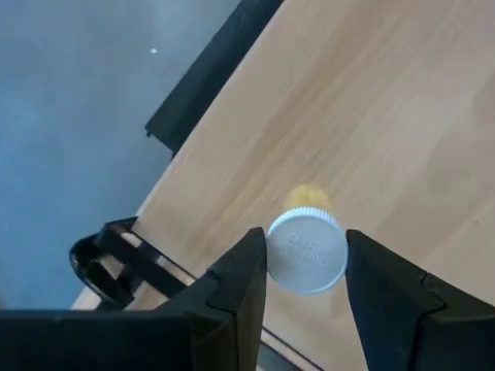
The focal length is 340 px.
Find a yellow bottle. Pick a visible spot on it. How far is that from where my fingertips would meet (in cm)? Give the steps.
Where the fingertips would meet: at (311, 246), depth ≈ 11.0 cm
Yellow bottle: at (307, 247), depth ≈ 9.9 cm
Forward = object depth − fingertip depth = 9.9 − 11.0 = -1.1 cm
Right of the fingertips ≈ -0.2 cm
Down from the fingertips ≈ -0.1 cm
Total distance = √(forward² + right² + down²) = √((-1.1)² + (-0.2)² + (-0.1)²) = 1.1 cm
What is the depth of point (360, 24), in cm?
18.3
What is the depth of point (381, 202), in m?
0.185
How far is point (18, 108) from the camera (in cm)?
93.4
